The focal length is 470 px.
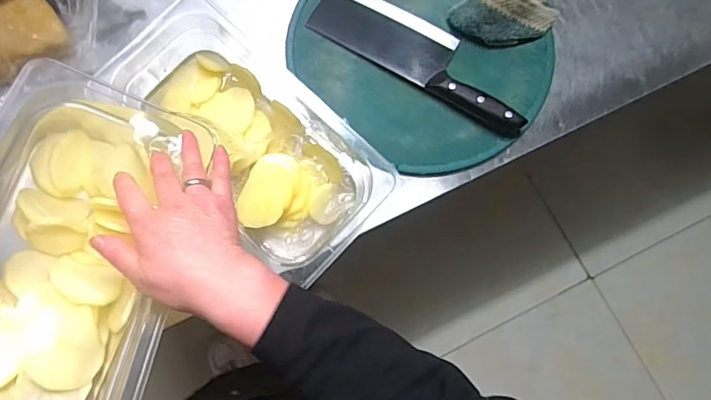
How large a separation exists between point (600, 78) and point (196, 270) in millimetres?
574

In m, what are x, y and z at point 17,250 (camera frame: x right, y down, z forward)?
(-0.300, 0.046, 0.375)

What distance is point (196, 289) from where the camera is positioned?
1.014 ft

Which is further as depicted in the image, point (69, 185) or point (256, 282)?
point (69, 185)

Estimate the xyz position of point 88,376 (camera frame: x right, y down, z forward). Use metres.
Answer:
(-0.222, 0.147, 0.363)

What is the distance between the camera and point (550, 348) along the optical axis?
1.434 m

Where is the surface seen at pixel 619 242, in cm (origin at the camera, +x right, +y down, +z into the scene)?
(82.6, 13.1, 164.7)

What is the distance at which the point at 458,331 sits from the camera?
1390 mm

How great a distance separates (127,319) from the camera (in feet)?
1.192

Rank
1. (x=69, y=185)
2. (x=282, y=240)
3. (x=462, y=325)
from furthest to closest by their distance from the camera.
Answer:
(x=462, y=325) > (x=282, y=240) > (x=69, y=185)

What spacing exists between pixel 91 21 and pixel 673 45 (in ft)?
2.419

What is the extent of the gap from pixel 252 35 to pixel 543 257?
1.120 metres

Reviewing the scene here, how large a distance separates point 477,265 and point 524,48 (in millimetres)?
833

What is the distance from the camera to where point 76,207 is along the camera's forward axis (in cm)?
39.1

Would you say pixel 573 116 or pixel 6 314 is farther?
pixel 573 116

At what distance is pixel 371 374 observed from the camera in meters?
0.322

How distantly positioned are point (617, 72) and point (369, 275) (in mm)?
780

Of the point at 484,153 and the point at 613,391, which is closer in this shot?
the point at 484,153

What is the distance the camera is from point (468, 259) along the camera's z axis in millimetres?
1355

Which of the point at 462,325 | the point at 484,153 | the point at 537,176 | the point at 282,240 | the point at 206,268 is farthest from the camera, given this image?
the point at 537,176

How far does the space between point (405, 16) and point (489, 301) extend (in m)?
1.001

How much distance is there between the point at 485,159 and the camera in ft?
2.008

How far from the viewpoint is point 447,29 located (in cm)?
62.3
